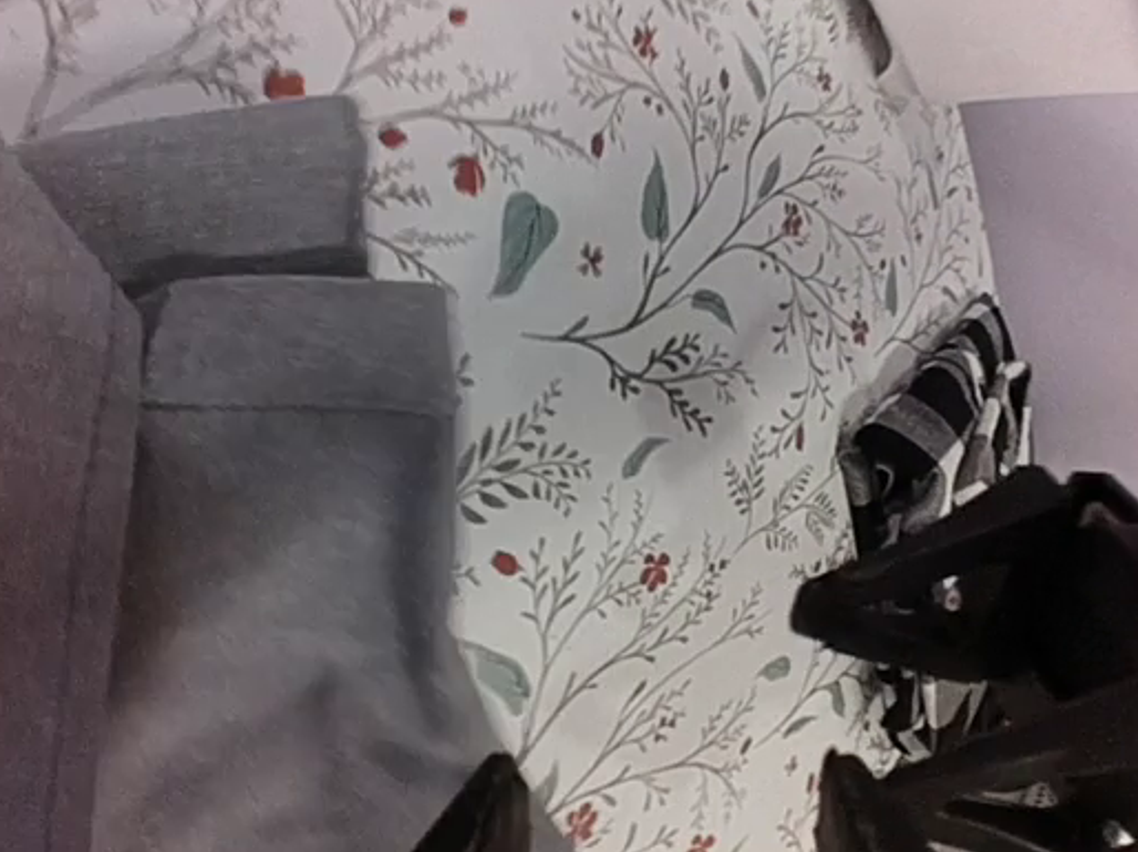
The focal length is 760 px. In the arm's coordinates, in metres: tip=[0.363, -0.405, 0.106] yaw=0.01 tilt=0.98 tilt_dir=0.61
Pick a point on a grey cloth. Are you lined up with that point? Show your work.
Grey cloth: at (114, 180)
Spot straight below the gripper: (382, 665)
Offset right in the image ~ -0.055 m
Offset up in the image ~ 0.097 m
Image right, in the arm's axes = (cos(yaw), sin(yaw)) = (cos(0.01), sin(0.01)) = (1.000, 0.010)
Image up, in the arm's axes = (-sin(yaw), cos(yaw)) = (-0.010, 1.000)
Move = offset right * image right + offset up * image up = -0.055 * (1.000, 0.010) + 0.097 * (-0.010, 1.000) = (-0.056, 0.096) m
Goal = tip + move = (0.363, -0.405) + (-0.056, 0.096) = (0.307, -0.309) m
Distance to move = sqrt((-0.056)**2 + 0.096**2) = 0.111 m
Lined up (within 0.02 m)? 0.111 >= 0.02, so no
